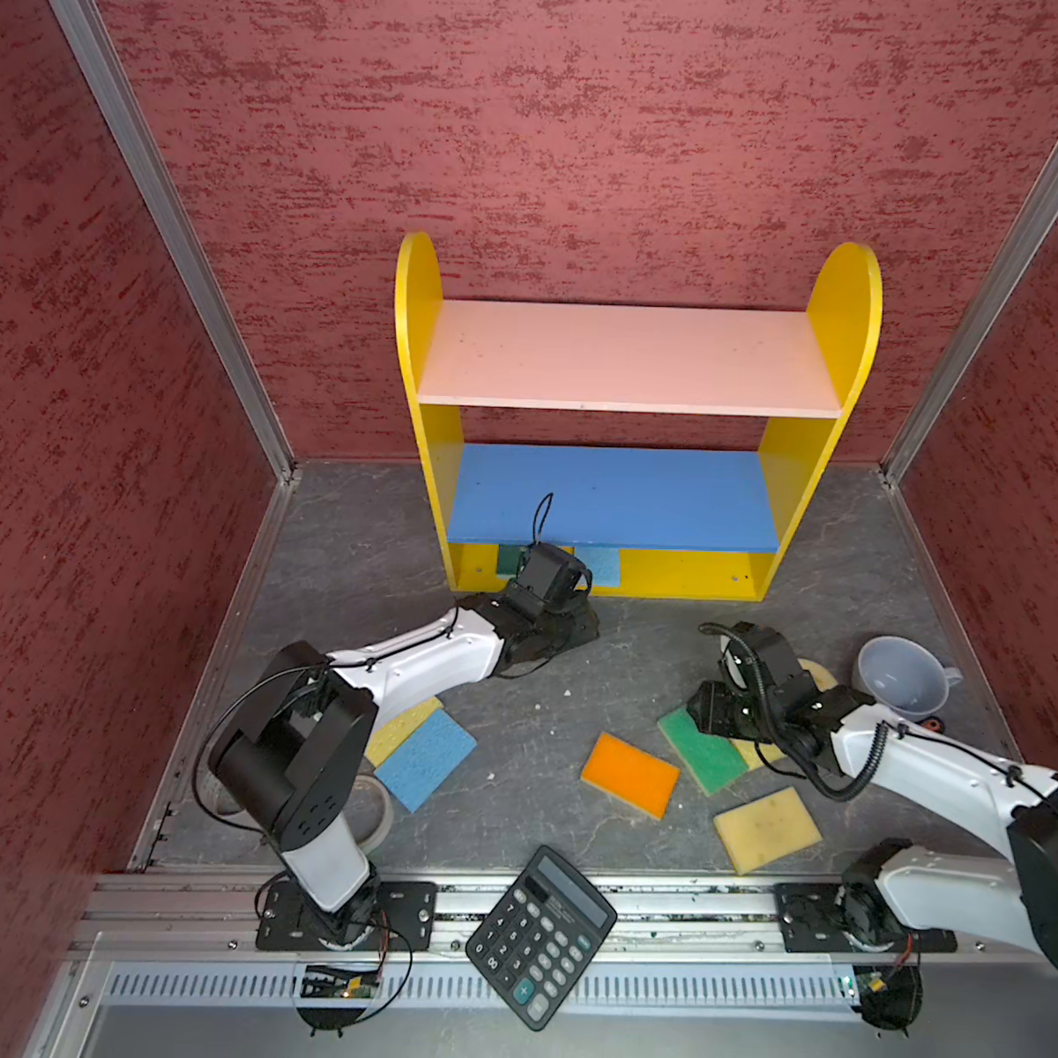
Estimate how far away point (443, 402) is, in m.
0.75
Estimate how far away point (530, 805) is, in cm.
83.7
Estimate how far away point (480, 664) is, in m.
0.62
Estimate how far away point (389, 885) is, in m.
0.77
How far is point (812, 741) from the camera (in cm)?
63.4
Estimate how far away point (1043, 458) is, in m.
0.90
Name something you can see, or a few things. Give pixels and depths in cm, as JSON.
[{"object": "clear tape roll", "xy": [389, 811], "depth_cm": 81.7}, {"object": "black calculator", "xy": [533, 948], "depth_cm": 71.4}, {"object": "yellow sponge", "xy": [757, 833], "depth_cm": 80.5}]
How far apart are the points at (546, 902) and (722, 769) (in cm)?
28.6
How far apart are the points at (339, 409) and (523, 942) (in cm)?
90.4
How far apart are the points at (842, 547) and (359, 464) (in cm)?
91.0
